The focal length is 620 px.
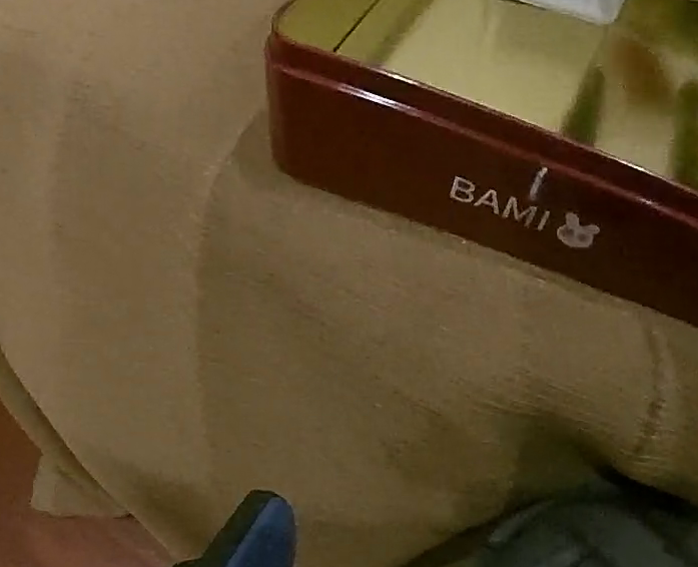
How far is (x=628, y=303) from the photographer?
191 mm

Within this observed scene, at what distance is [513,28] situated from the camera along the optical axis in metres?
0.258

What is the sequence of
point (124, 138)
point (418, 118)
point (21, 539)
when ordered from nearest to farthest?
point (418, 118)
point (124, 138)
point (21, 539)

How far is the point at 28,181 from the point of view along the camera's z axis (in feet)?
0.899

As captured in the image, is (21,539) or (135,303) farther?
(21,539)

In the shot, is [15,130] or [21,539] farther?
[21,539]

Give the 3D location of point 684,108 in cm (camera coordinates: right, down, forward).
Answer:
(14.6, -8.3, 24.0)

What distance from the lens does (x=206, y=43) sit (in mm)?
252

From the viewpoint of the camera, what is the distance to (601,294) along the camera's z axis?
193 millimetres

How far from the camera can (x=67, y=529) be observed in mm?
712

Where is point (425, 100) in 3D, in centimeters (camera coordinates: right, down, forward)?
(1.9, -5.0, 16.3)

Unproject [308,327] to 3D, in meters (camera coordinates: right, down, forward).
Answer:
(-0.015, 0.015, 0.220)

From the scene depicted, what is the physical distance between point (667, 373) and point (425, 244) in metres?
0.093

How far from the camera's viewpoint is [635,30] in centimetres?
26.2

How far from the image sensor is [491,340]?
0.636 ft

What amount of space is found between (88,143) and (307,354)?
0.450 feet

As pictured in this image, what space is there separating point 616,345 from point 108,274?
0.213 m

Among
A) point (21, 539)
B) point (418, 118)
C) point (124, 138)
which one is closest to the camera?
point (418, 118)

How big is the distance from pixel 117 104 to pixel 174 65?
0.029 m

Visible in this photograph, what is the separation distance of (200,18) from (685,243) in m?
0.226

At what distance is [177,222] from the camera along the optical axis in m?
0.238

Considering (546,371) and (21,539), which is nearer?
(546,371)

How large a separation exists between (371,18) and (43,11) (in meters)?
0.182
